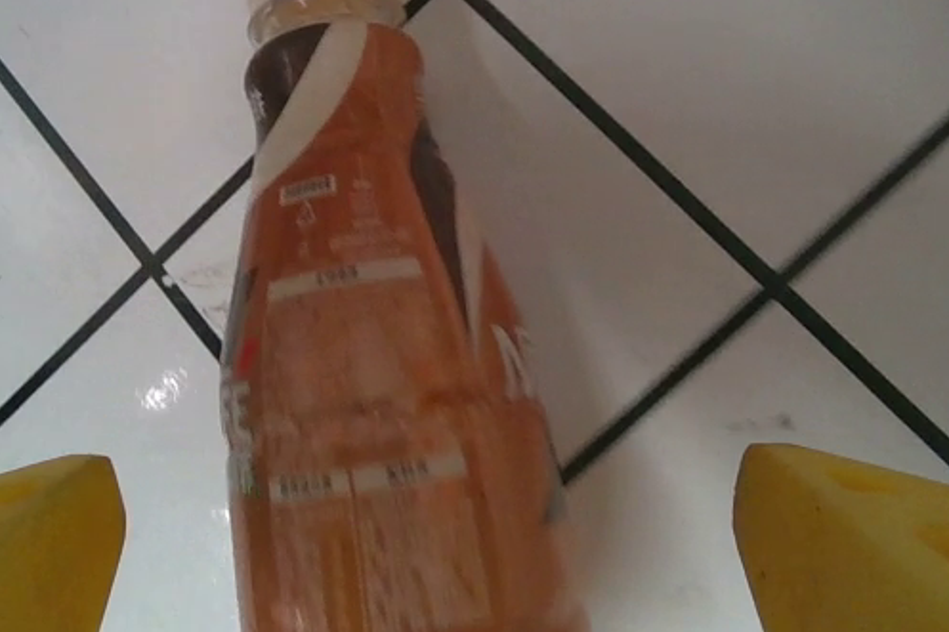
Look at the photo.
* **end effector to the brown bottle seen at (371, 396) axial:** 2.0 cm
